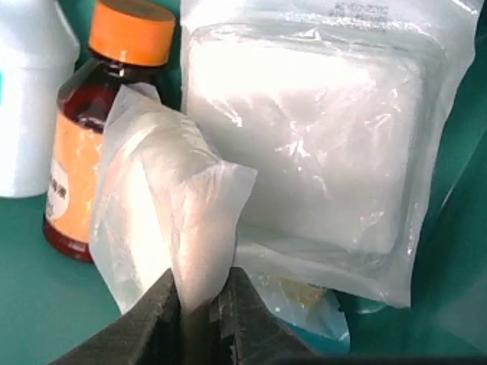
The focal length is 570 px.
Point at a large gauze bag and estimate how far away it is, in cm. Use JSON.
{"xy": [323, 137], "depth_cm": 16.6}
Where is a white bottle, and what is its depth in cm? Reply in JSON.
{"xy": [6, 64], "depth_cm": 20.1}
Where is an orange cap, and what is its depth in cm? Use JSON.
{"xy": [131, 32], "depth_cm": 19.0}
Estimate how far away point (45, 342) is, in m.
0.196
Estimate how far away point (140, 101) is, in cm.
18.1
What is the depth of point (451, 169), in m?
0.210
